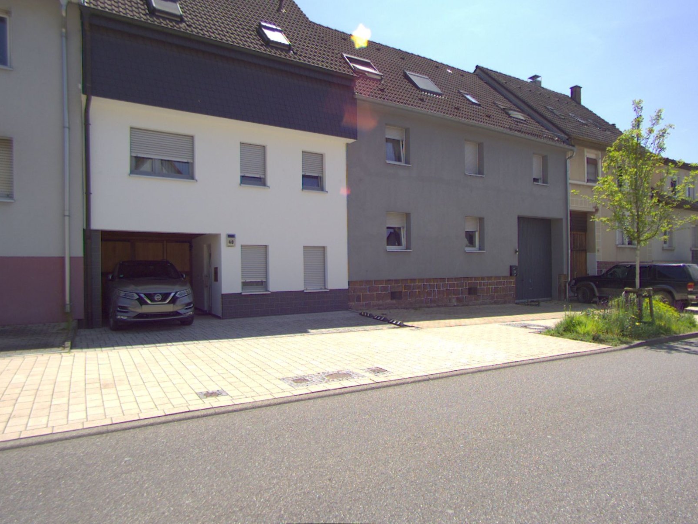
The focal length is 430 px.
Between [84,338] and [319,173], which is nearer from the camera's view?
[84,338]

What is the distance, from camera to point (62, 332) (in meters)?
7.89

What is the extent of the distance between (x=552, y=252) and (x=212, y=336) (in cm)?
1693

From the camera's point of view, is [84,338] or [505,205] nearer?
[84,338]

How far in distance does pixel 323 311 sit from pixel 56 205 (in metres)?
7.12

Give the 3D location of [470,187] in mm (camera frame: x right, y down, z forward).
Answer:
(4643, -2763, 16733)

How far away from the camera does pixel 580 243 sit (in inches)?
868

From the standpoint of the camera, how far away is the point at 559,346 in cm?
830

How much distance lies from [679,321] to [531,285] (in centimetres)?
843

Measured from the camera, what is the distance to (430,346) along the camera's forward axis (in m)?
7.99

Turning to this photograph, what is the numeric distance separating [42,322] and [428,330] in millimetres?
8442

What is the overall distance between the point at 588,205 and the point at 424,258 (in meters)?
11.3

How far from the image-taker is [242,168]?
12.0 meters

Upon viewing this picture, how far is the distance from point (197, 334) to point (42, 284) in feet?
12.4

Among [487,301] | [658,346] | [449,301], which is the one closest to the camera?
[658,346]

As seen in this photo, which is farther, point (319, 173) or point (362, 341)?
point (319, 173)

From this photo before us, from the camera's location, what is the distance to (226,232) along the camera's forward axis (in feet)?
37.6

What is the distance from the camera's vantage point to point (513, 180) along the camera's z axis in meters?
18.2

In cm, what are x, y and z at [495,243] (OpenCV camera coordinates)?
(585, -74, 1751)

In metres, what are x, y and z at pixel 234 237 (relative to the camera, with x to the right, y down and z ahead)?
(-3.14, -0.65, 11.64)

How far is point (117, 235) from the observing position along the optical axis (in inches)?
531

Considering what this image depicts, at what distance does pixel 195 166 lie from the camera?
11.1m

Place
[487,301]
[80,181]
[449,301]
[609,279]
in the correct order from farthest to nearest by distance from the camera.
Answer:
[609,279], [487,301], [449,301], [80,181]
